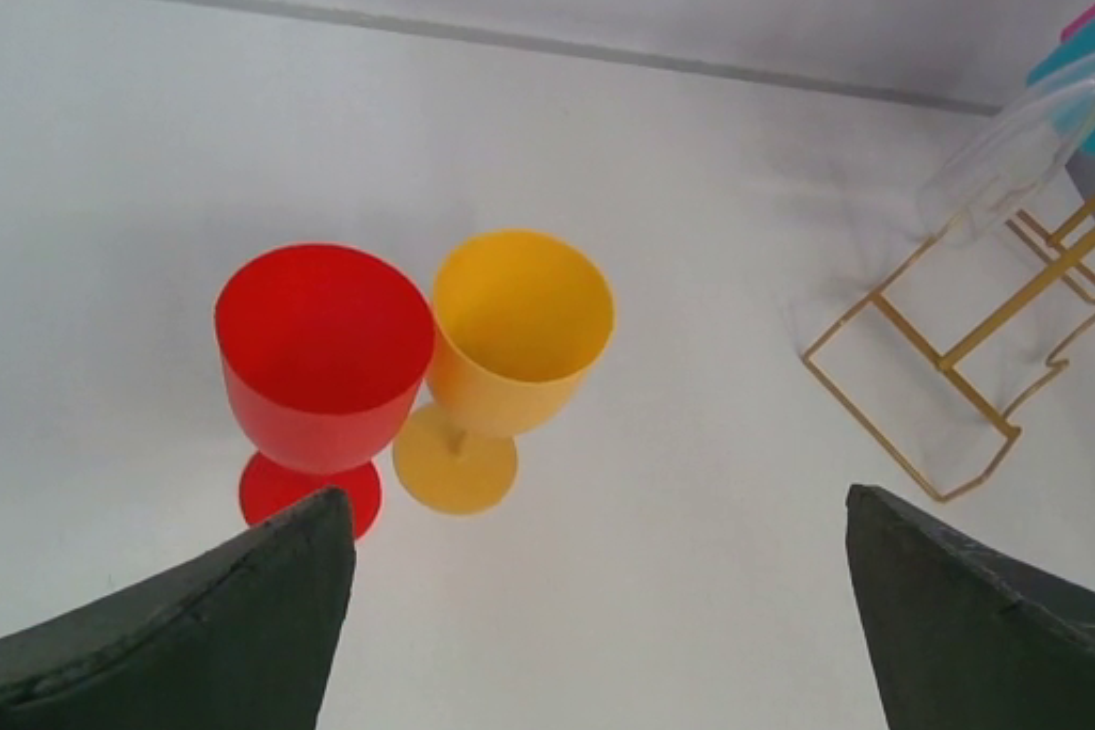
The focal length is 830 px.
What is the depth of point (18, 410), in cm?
42.9
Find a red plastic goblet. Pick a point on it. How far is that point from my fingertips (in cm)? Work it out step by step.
Where the fingertips would meet: at (597, 508), depth: about 14.9 cm
Red plastic goblet: at (327, 334), depth: about 37.4 cm
Forward = object depth - fingertip depth = 37.4 - 14.9 = 22.5 cm
Right of the fingertips: about -12.5 cm
Down from the fingertips: about -5.1 cm
Straight-line distance = sqrt(forward^2 + right^2 + down^2) = sqrt(22.5^2 + (-12.5)^2 + (-5.1)^2) = 26.2 cm
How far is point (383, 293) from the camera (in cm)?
35.7
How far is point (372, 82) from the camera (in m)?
0.619
